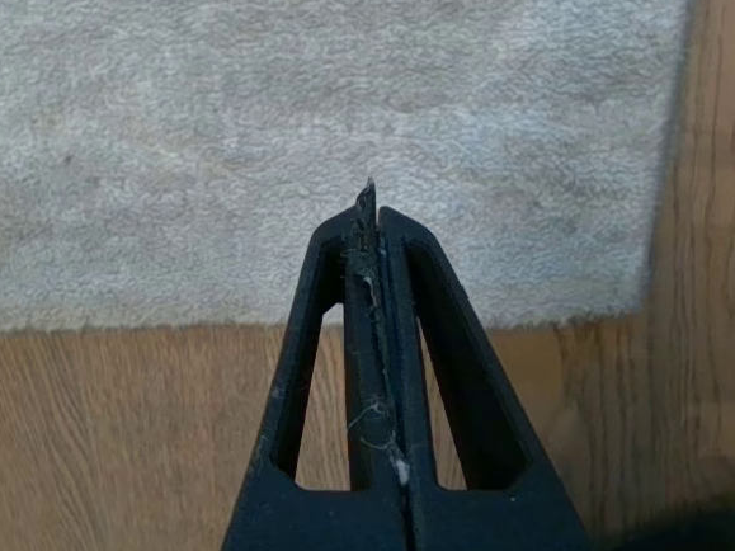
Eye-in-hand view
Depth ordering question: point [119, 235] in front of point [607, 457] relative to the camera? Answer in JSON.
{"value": true}
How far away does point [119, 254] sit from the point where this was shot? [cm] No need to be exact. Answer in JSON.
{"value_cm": 49}
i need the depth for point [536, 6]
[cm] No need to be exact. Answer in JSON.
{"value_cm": 44}
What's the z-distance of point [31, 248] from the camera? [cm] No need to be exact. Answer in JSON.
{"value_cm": 48}
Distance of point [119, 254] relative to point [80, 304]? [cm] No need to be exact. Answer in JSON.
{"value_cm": 4}
